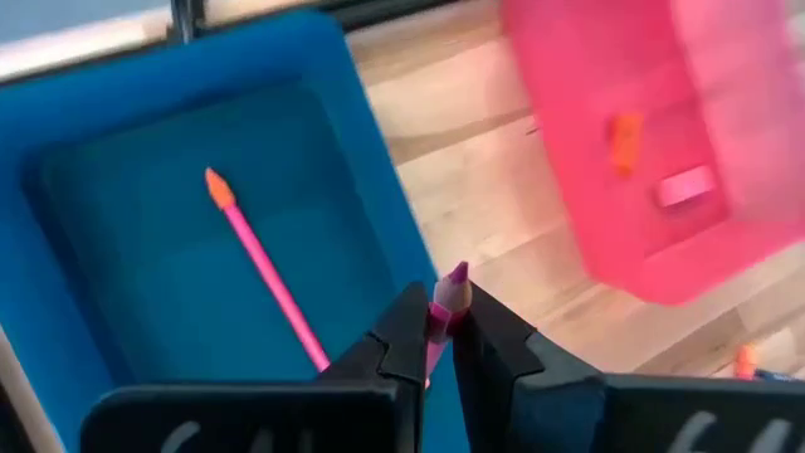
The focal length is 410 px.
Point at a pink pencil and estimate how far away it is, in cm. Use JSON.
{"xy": [222, 194], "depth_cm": 24.9}
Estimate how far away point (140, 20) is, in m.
0.244
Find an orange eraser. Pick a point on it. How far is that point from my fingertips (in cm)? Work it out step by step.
Where the fingertips would meet: pixel (443, 301), depth ≈ 11.0 cm
Orange eraser: pixel (627, 123), depth ≈ 32.5 cm
Forward = object depth - fingertip depth = 32.5 - 11.0 = 21.5 cm
Right of the fingertips ≈ 16.8 cm
Down from the fingertips ≈ -10.4 cm
Distance = sqrt(forward^2 + right^2 + down^2) = sqrt(21.5^2 + 16.8^2 + (-10.4)^2) = 29.2 cm
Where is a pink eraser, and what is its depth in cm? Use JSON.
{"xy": [683, 186], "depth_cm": 34.1}
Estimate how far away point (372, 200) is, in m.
0.271
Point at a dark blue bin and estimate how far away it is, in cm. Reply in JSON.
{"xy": [138, 303], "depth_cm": 23.8}
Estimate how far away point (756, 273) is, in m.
0.370
